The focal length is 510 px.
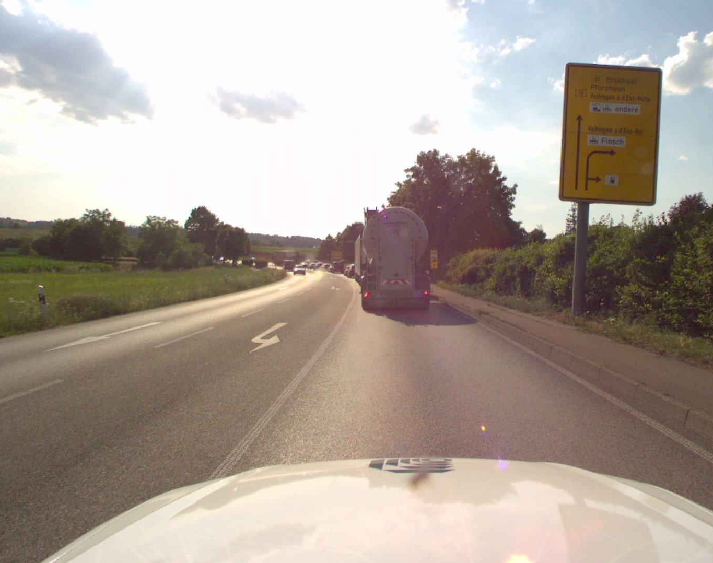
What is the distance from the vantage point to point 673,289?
30.3ft

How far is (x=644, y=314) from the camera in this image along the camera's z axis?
31.2ft

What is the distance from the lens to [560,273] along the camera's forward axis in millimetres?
15186

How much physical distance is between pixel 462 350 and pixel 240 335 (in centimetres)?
526

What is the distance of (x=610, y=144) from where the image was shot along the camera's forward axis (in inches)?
485

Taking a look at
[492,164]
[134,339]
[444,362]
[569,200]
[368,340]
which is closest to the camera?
[444,362]

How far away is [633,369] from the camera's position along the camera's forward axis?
6443 mm

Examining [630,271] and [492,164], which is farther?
[492,164]

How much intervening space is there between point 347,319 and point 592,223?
844cm

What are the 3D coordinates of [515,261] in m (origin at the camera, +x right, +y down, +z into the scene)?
(7.01, -0.84, 21.37)

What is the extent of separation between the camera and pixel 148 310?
18.9m

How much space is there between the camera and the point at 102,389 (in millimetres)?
6685

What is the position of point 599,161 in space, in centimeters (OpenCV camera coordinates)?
(629, -304, 1236)

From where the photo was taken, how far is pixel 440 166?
48.0 metres

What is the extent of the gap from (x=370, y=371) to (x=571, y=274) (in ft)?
30.2

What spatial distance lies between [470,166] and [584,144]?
110 feet

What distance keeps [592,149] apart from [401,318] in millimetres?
6991

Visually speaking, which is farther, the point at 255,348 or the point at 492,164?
the point at 492,164

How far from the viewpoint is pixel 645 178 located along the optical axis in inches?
483

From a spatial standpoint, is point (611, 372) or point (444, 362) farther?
point (444, 362)

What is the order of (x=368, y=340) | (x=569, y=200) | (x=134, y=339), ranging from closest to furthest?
(x=368, y=340) < (x=134, y=339) < (x=569, y=200)

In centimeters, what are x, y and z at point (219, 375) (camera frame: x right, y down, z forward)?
(-190, 131, 747)

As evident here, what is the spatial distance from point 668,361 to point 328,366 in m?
5.02
